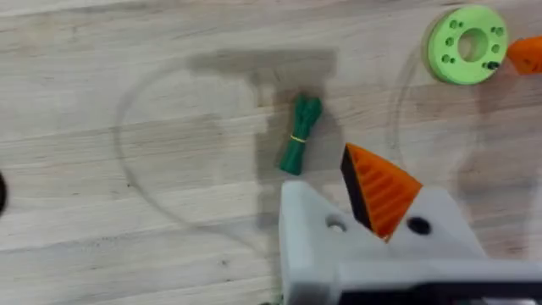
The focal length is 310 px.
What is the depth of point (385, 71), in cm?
39.4
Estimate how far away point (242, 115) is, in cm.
39.2
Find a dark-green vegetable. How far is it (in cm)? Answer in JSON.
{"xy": [298, 145], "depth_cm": 38.5}
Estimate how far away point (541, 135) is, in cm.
41.1
